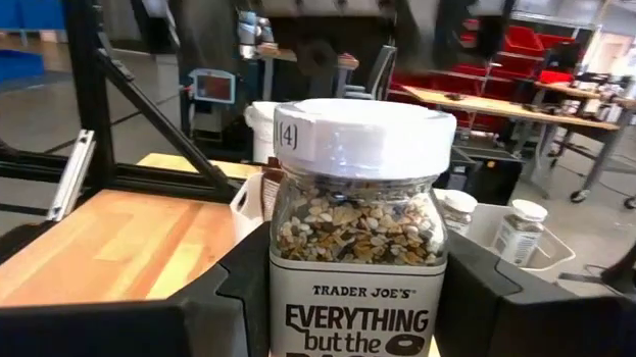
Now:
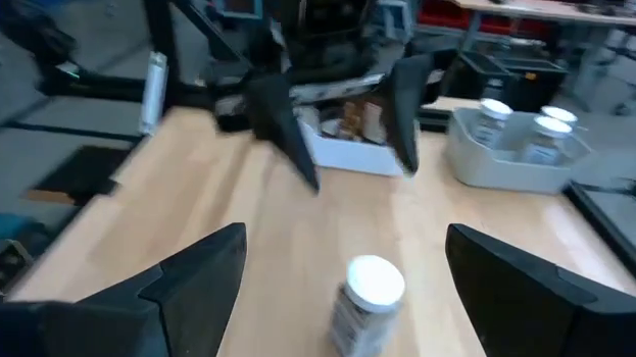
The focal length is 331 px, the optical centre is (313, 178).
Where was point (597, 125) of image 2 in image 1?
[558, 212]
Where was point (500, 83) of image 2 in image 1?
[463, 169]
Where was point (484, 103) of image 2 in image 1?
[449, 194]
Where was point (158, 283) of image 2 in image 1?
on the gripper
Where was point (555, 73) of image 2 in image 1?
[514, 163]
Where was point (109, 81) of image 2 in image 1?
[30, 156]
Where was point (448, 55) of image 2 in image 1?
moved
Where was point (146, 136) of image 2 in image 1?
[50, 222]
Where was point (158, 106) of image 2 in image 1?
[76, 187]
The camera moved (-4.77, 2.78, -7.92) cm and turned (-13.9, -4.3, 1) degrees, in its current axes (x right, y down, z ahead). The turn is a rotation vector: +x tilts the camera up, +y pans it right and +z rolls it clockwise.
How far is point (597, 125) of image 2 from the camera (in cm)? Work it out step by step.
Same point in image 1: (558, 212)
Lens distortion: small
Without the rotation = (558, 212) rotated by (13.9, 4.3, -1) degrees = (600, 126)
Parallax in x = 600 - 597 = 3 px, too small to triangulate
Estimated depth: about 273.3 cm
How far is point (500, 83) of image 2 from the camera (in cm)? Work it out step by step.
Same point in image 1: (463, 169)
Lens distortion: small
Without the rotation = (463, 169) rotated by (13.9, 4.3, -1) degrees = (500, 81)
Parallax in y = 81 - 83 = -2 px, too small to triangulate
Estimated depth: about 204.5 cm
